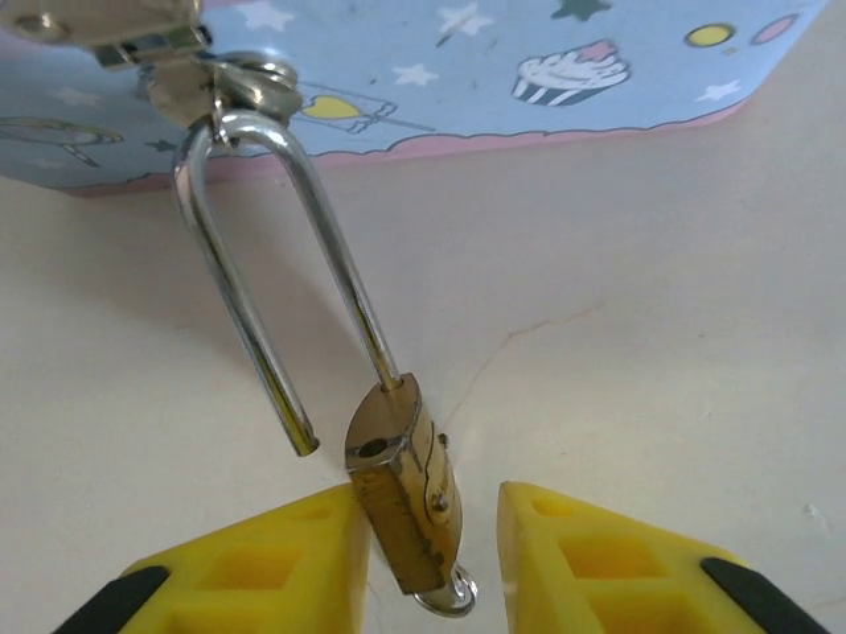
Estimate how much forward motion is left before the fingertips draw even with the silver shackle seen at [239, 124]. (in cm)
1.2 centimeters
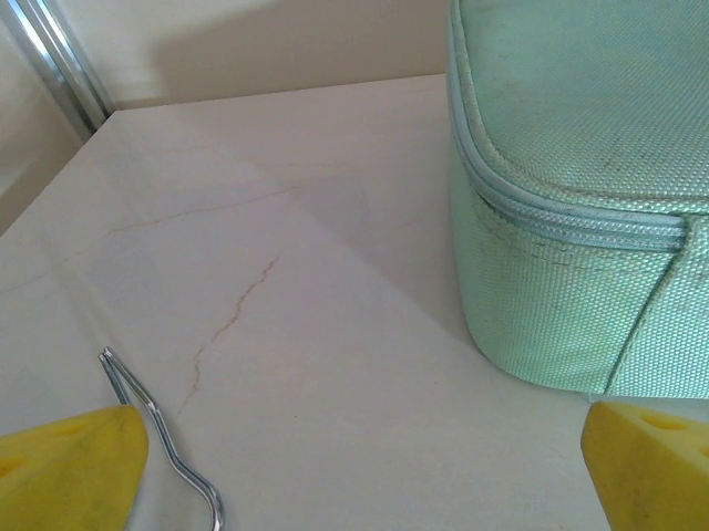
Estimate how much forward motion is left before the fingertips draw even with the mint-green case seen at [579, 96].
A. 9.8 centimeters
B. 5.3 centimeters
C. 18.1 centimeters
A
